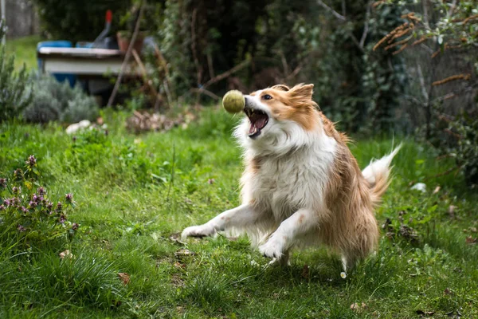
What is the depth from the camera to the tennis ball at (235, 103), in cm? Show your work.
Edges: (233, 89), (233, 113)
Physical size across the line of sight: about 16.2 cm
Size in pixels = 113 - 89 = 24 px
Focal length: about 570 px
Depth = focal length * physical size / size in pixels = 570 * 16.2 / 24 = 384.8 cm
